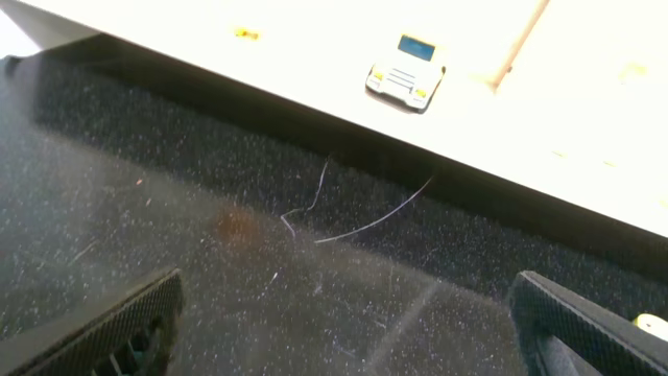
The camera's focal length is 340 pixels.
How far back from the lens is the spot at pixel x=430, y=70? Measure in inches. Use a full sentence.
In this image, the depth of the spot at pixel x=430, y=70 is roughly 12.0 inches.

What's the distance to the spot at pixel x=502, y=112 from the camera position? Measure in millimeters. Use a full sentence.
Looking through the camera, the spot at pixel x=502, y=112 is about 367 millimeters away.

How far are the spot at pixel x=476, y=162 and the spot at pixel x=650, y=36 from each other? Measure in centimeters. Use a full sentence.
The Euclidean distance from the spot at pixel x=476, y=162 to the spot at pixel x=650, y=36 measures 22.2 centimeters.

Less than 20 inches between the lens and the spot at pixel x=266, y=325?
yes

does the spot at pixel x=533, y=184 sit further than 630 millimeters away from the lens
no

